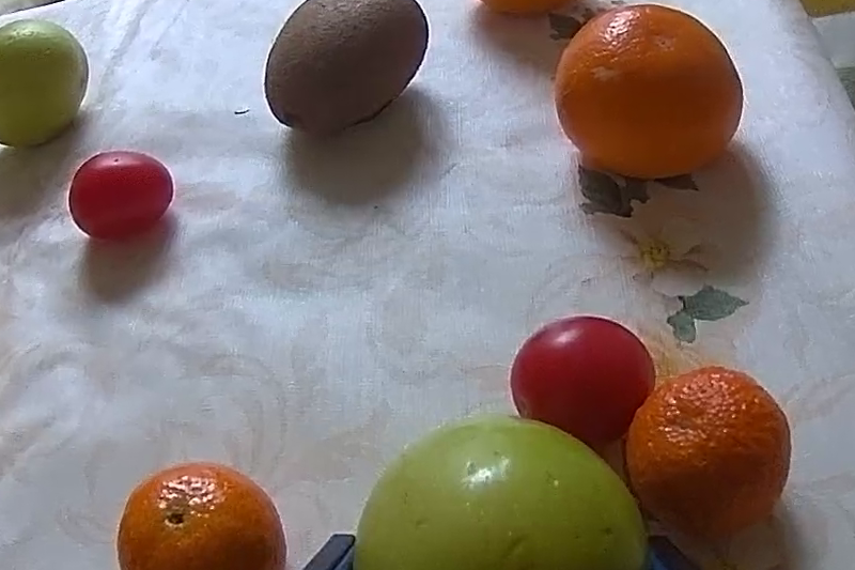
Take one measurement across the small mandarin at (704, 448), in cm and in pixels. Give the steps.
Physical size ≈ 3.5 cm
Edges: (636, 414), (783, 488)
Size in the image = √((783 − 636)² + (488 − 414)²) = 165 px
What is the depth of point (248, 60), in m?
0.291
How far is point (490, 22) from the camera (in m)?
0.294
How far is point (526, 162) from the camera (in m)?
0.245
